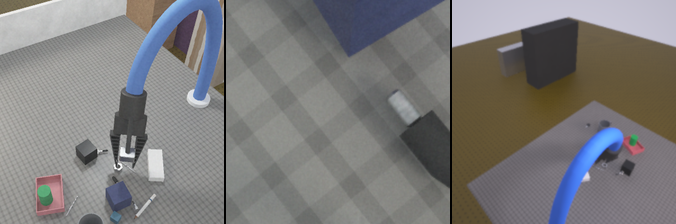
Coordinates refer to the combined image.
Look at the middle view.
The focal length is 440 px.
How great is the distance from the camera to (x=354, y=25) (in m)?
0.106

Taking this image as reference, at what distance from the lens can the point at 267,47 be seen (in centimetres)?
13.5

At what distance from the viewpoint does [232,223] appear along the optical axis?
128mm

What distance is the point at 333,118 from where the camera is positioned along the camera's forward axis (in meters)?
0.133

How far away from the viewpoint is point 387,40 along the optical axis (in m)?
0.136

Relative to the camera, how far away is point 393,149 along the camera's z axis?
0.432 ft

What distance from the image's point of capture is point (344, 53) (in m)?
0.135

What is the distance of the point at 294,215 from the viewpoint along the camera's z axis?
12.9 cm

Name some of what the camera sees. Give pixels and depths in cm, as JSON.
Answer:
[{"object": "plug", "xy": [432, 143], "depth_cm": 12.0}]
